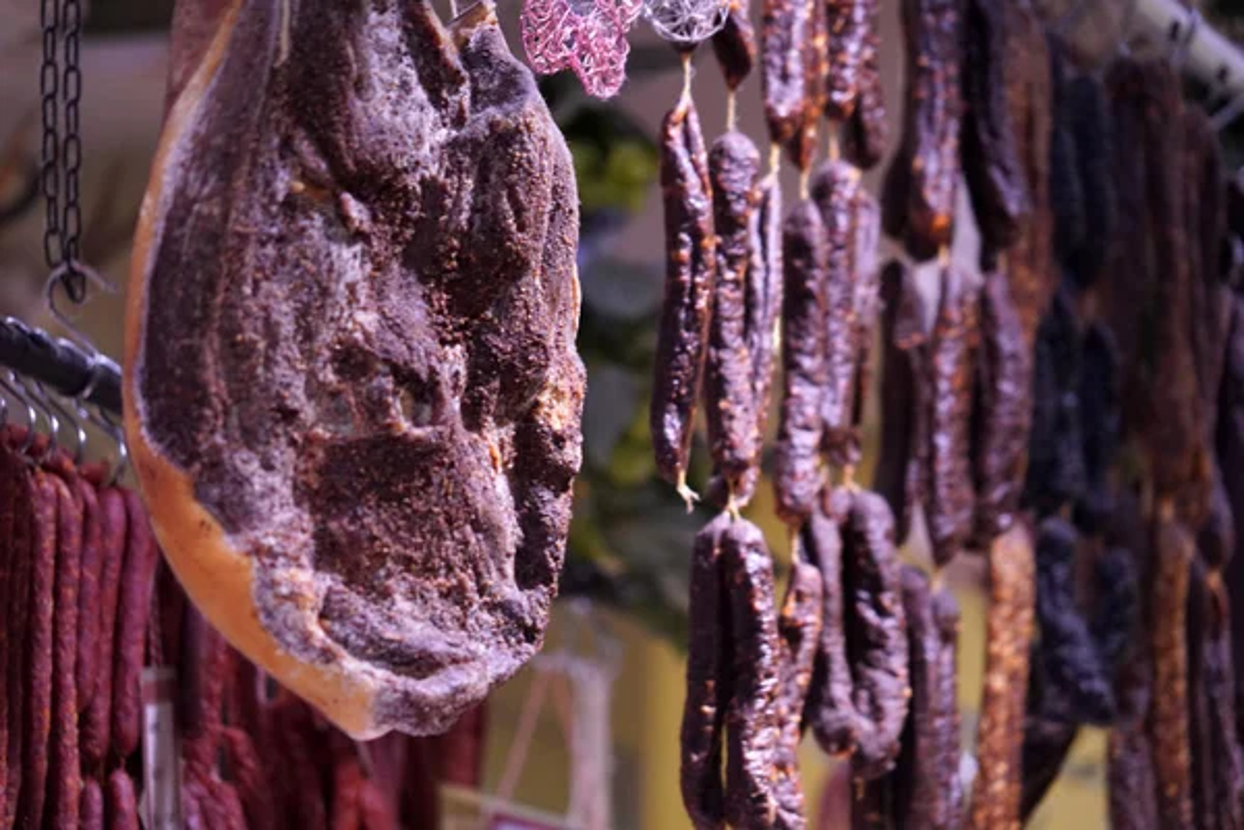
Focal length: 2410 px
Input: What does the dark dried sausage at column 681, row 293 measure across?
Output: It's about 2 cm across.
Input: Longest side of the dark dried sausage at column 681, row 293 — how long?
Output: Looks like 21 cm.
Input: Range to the dark dried sausage at column 681, row 293?
Output: About 128 cm.
